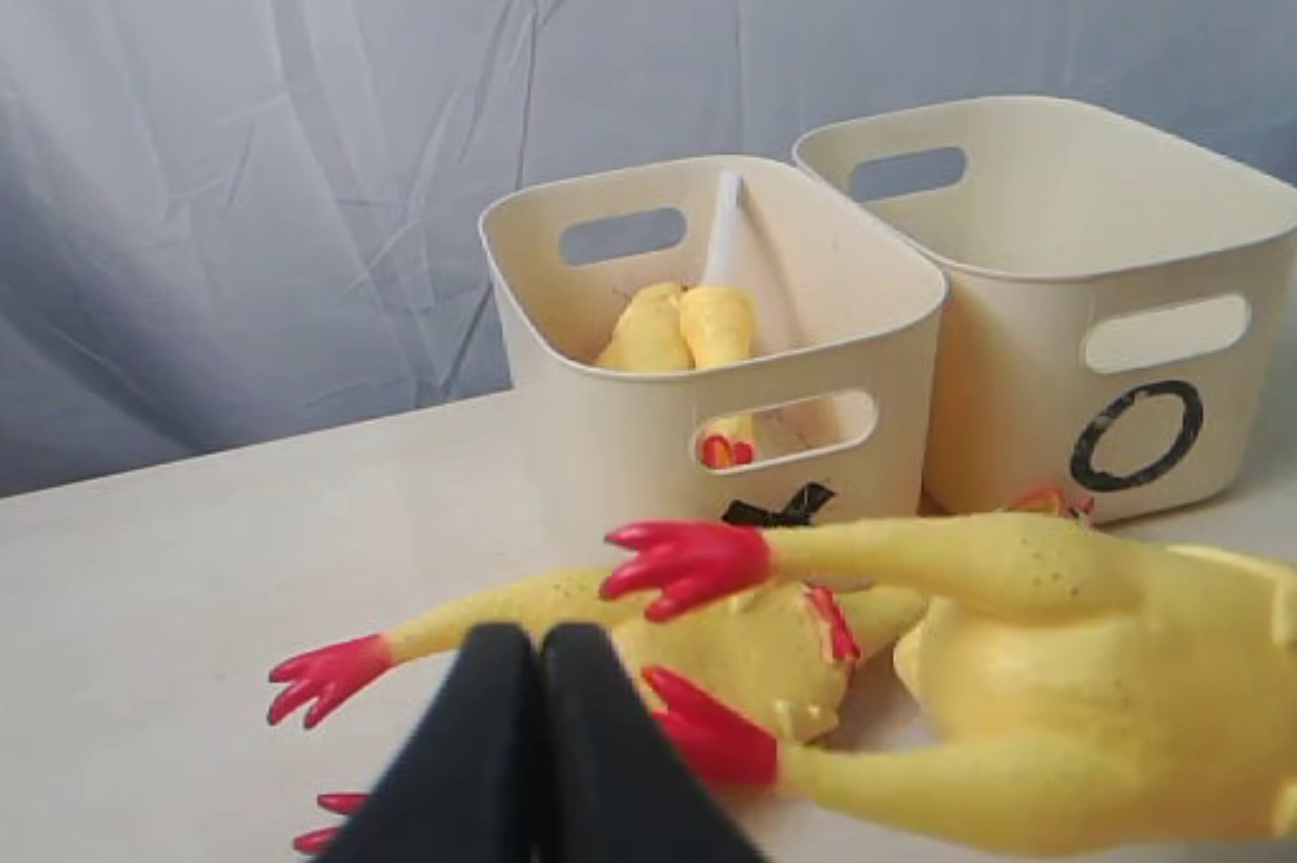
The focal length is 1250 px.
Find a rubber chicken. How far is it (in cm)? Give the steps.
Pixel: (1120, 689)
Edge pixels: (972, 516), (972, 846)
Size in pixels = 846 - 516 = 330 px
Physical size ≈ 7.9 cm
Distance = focal length · physical size / size in pixels = 1250 · 7.9 / 330 = 29.9 cm
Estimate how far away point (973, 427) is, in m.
0.58
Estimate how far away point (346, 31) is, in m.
0.81
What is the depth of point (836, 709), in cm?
48.9
